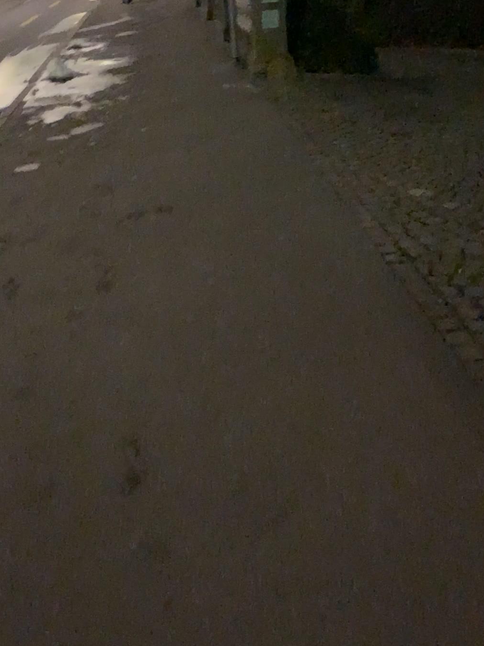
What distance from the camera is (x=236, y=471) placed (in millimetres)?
2154

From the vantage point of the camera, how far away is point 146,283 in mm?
3332

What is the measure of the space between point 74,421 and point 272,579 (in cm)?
93

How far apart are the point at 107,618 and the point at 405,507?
30.2 inches

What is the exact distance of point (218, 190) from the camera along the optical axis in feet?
14.4

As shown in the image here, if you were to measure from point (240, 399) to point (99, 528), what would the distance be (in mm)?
662

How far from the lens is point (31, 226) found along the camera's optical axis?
416 centimetres

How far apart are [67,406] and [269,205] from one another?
1.96 m

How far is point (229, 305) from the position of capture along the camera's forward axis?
3068mm

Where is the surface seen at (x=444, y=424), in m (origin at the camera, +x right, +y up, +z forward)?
(0.59, -0.29, 2.25)

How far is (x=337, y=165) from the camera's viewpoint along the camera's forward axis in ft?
15.2

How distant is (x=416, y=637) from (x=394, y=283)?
171 cm

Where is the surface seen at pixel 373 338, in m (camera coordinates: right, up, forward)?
(0.47, -0.05, 2.74)

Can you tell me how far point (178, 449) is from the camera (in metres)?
2.27

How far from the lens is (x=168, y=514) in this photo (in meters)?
2.02

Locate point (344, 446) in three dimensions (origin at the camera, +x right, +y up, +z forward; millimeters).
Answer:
(289, -346, 2201)

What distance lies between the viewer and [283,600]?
5.72ft
